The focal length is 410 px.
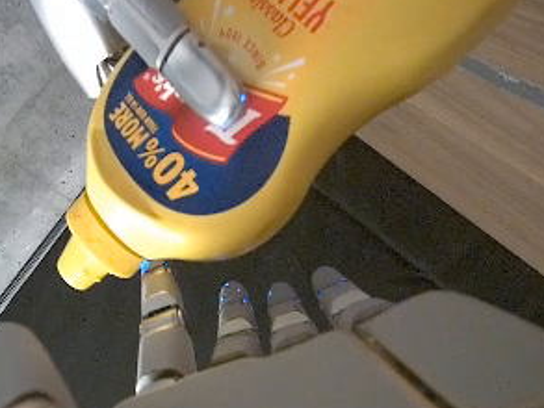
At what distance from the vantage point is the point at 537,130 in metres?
0.364

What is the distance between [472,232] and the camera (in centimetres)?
58.3

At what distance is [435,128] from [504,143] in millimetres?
80

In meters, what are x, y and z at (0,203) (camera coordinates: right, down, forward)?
(-0.647, -0.011, 0.876)

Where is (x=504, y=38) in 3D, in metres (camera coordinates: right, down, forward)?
(0.137, -0.092, 0.322)

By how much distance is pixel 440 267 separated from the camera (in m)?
0.577

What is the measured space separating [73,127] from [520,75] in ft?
2.786

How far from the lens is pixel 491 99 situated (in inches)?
14.83

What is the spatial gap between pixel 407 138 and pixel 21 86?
72.9 cm

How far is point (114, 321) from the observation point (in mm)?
728

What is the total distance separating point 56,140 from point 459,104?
2.668 feet

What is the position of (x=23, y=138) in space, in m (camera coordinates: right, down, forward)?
(-0.555, -0.144, 0.844)

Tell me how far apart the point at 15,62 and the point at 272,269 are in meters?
0.635

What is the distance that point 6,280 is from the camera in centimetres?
98.6

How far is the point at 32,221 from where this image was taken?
955 mm

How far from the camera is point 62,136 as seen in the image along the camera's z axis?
90.4cm

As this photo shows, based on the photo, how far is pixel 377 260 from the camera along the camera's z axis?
0.609 meters
